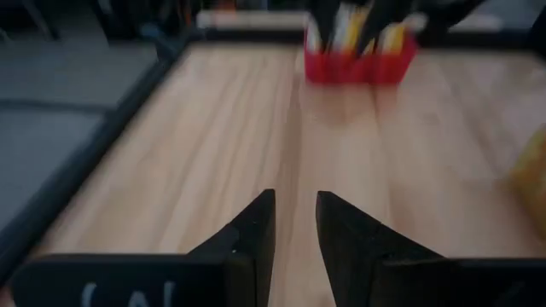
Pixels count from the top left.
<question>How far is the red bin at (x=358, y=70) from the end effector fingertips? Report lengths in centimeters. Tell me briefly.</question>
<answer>Around 41.3cm to the red bin at (x=358, y=70).</answer>
